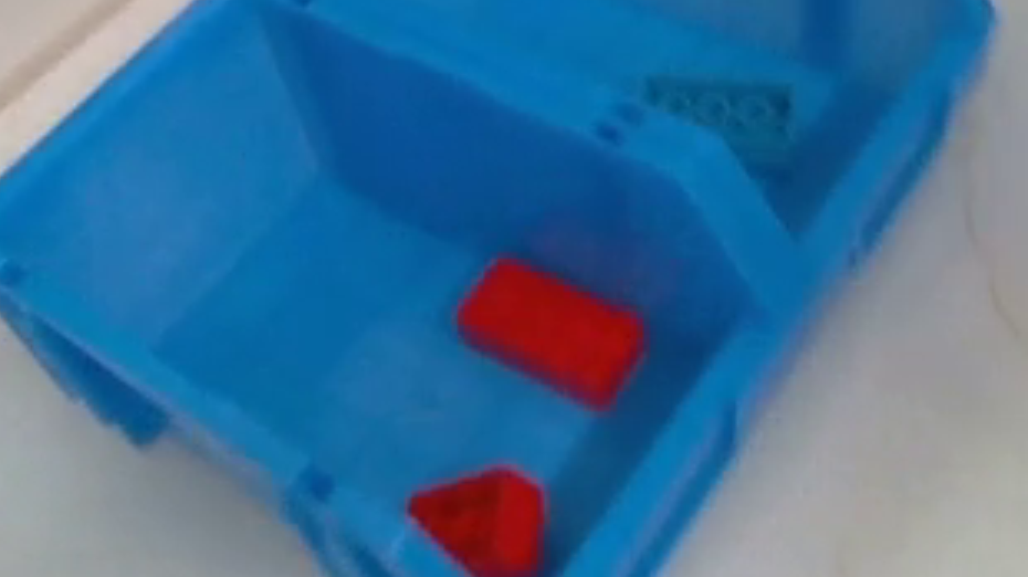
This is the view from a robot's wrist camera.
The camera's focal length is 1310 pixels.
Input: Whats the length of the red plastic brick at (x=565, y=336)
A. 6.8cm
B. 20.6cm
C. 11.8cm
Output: A.
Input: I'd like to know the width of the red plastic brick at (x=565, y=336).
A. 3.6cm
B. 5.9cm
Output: A.
